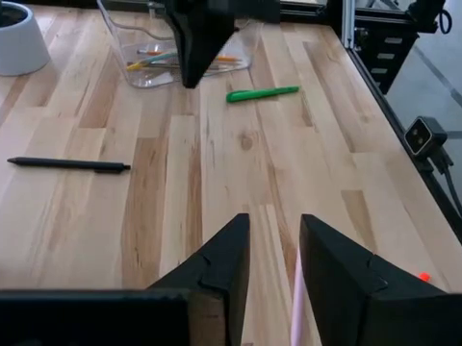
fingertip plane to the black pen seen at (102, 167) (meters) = 0.27
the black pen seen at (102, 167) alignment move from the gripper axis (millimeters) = left by 199 / down by 69
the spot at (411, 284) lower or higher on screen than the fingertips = lower
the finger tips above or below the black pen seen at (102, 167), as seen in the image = below
